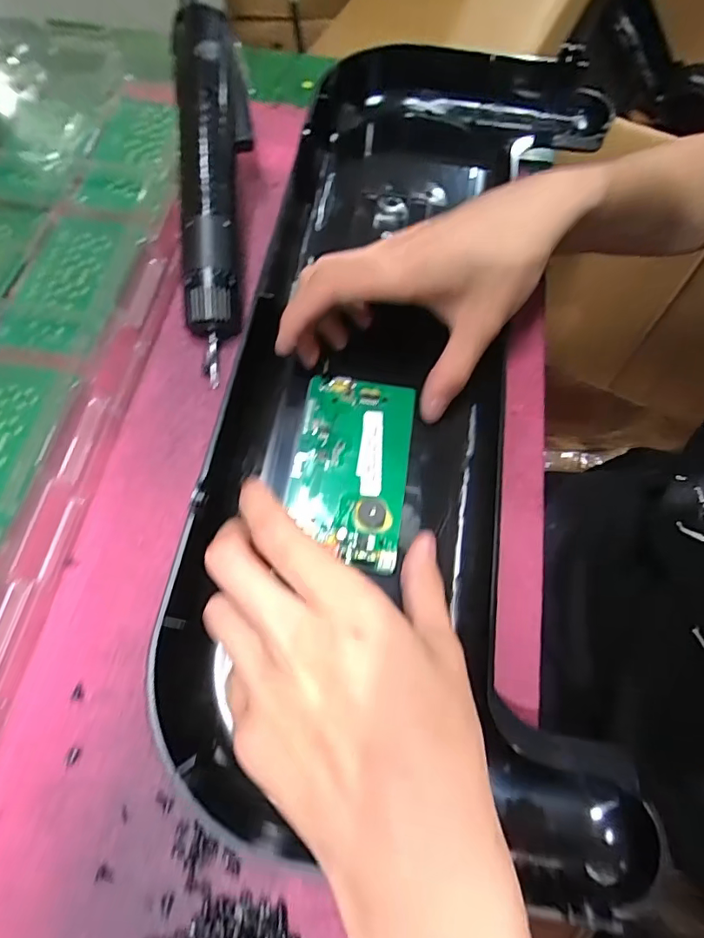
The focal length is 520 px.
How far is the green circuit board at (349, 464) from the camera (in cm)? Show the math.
Edge pixels: (369, 382), (347, 565)
Physical size across the line of sight ≈ 9.8 cm
Size in pixels = √((369 − 347)² + (565 − 382)²) = 184 px
Distance = focal length × physical size ÷ size in pixels = 520 × 9.8 ÷ 184 = 27.7 cm
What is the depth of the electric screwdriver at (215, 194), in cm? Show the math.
Edge pixels: (199, 0), (215, 385)
Physical size across the line of sight ≈ 23.1 cm
Size in pixels = √((215 − 199)² + (385 − 0)²) = 385 px
Distance = focal length × physical size ÷ size in pixels = 520 × 23.1 ÷ 385 = 31.2 cm
